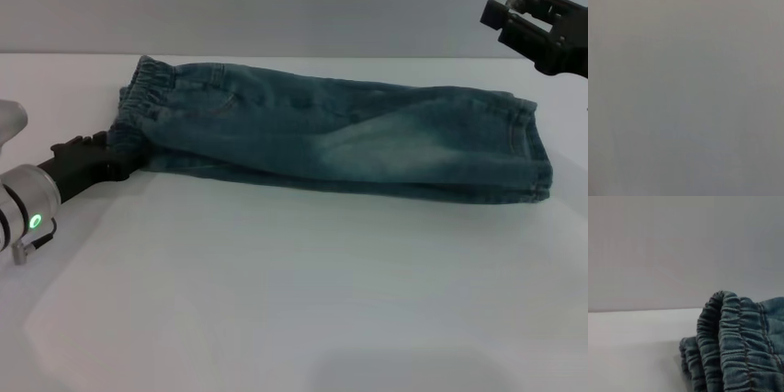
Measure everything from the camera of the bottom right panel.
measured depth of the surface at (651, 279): 36.1 centimeters.
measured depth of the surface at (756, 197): 34.1 centimeters.
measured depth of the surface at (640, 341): 33.0 centimeters.
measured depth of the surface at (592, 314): 36.1 centimeters.
